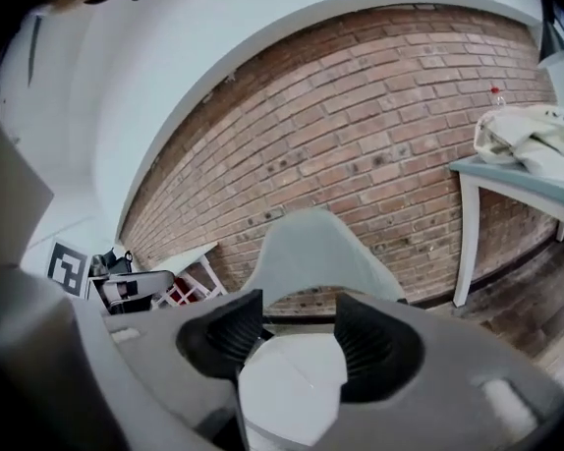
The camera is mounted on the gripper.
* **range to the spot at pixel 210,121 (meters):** 0.606
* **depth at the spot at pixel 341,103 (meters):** 0.408
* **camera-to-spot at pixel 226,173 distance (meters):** 0.687
